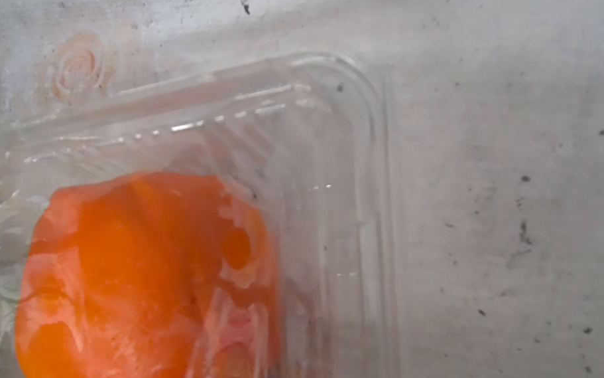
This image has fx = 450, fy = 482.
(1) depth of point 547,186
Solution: 139 mm.
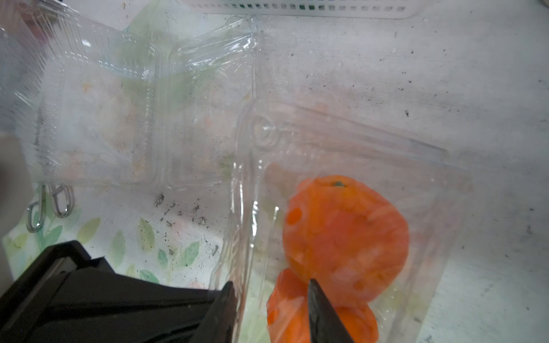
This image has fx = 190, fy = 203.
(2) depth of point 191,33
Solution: 271 mm.
